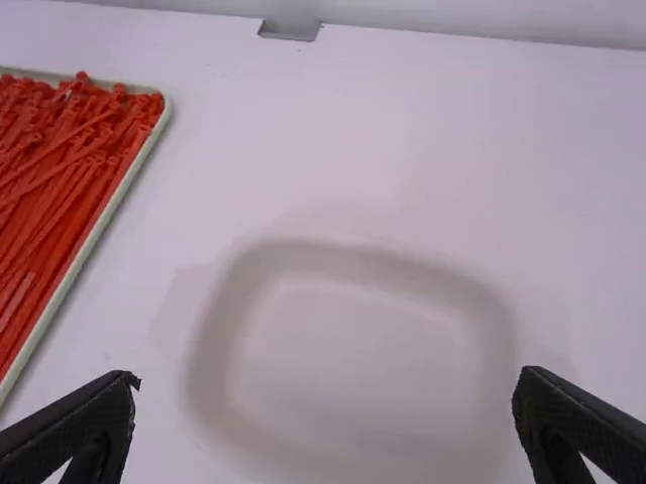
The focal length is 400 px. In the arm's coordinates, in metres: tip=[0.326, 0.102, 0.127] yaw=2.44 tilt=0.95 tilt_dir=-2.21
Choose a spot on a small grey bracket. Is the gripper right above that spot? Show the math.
Small grey bracket: pixel (304, 30)
Going straight down, the gripper lands at: (353, 431)
Offset right in the image ≈ -0.038 m
Offset up in the image ≈ 0.398 m
Image right, in the arm's axes = (cos(yaw), sin(yaw)) = (cos(2.44), sin(2.44)) = (-0.764, 0.645)
Image up, in the arm's axes = (-sin(yaw), cos(yaw)) = (-0.645, -0.764)
Move = offset right · image right + offset up · image up = -0.038 · (-0.764, 0.645) + 0.398 · (-0.645, -0.764) = (-0.228, -0.329) m
Target = tip + move = (0.326, 0.102) + (-0.228, -0.329) = (0.098, -0.227) m
Distance to move = √((-0.228)² + (-0.329)²) = 0.400 m
Lined up (within 0.02 m)? 0.400 ≥ 0.02, so no
